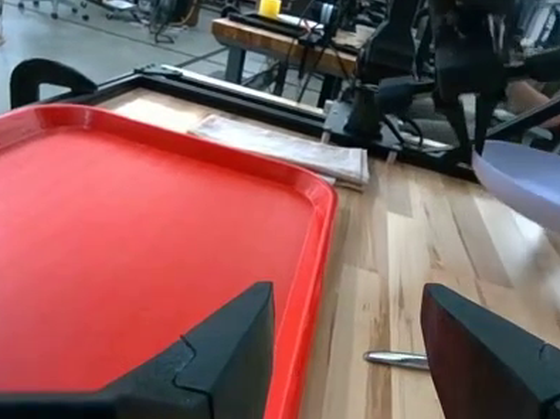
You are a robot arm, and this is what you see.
Measured from the camera, the point at <230, 123> is 687 millimetres away.
The point at <159, 7> and the point at <404, 215> sit about 4884 millimetres from each other.
The estimated depth of the point at <238, 21> from the camera is 1783 millimetres.
The vector from the point at <238, 21> to the point at <329, 339> has a length of 1671 millimetres.
The distance between the lens and the point at <38, 363> is 264 millimetres.
Checking the point at <350, 184> against the point at <159, 7>, the farther from the camera turns out to be the point at <159, 7>.
